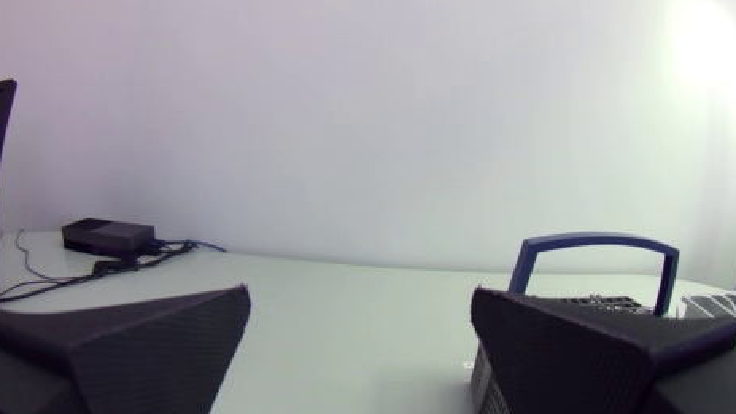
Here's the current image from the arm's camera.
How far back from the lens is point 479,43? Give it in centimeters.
72.0

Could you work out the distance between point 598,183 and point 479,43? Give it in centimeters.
45.7

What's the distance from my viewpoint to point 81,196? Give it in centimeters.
80.1

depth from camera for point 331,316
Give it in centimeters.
56.2

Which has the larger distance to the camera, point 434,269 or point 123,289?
point 434,269

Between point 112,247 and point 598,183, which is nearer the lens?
point 112,247

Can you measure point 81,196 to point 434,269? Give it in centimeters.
99.7

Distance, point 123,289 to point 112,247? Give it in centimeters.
18.2

